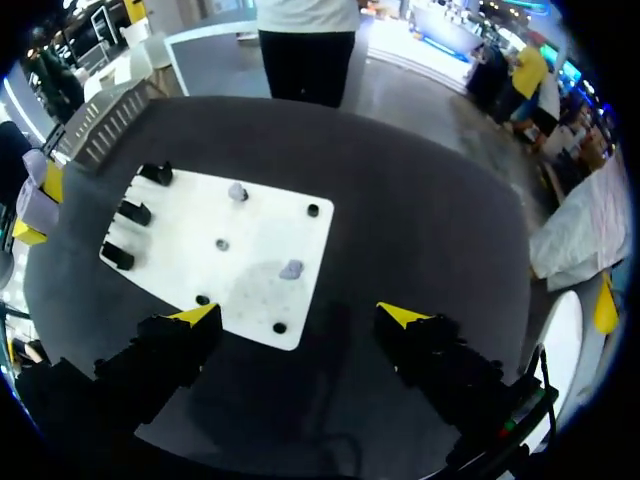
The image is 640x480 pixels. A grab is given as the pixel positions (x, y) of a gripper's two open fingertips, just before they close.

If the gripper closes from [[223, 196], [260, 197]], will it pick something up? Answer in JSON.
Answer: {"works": true}

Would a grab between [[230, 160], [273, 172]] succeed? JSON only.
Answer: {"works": false, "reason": "misses"}

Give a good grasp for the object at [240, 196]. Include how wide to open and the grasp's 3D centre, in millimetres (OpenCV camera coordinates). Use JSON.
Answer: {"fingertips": [[225, 209], [255, 191]], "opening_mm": 38, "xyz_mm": [-72, -36, 217]}

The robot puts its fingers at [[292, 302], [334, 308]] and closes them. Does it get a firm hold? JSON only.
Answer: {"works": false, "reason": "misses"}

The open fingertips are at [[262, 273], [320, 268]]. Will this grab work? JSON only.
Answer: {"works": true}

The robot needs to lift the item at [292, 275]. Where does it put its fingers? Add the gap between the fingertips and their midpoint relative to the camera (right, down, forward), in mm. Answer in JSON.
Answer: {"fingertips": [[270, 279], [313, 264]], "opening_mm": 42, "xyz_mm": [-15, 35, 192]}

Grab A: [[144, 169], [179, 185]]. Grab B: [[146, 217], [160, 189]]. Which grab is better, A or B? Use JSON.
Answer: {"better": "A", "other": "misses"}

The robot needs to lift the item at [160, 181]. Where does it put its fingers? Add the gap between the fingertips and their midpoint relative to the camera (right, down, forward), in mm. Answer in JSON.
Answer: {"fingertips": [[145, 195], [172, 160]], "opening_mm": 62, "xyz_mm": [-204, -77, 230]}

